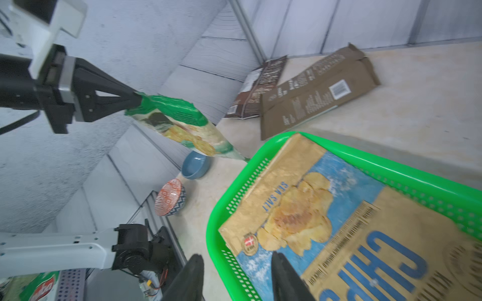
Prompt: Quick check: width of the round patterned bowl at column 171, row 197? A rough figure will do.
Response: The round patterned bowl at column 171, row 197: about 0.11 metres.

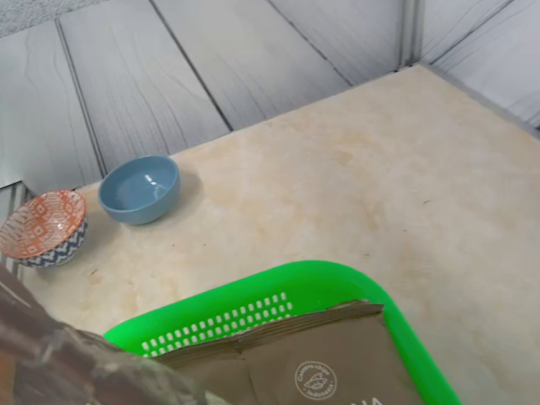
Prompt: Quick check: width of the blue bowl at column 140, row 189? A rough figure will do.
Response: The blue bowl at column 140, row 189: about 0.11 metres.

